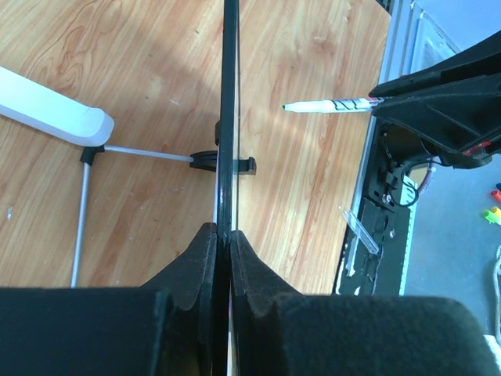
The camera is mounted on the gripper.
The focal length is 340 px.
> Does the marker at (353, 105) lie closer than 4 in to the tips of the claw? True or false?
False
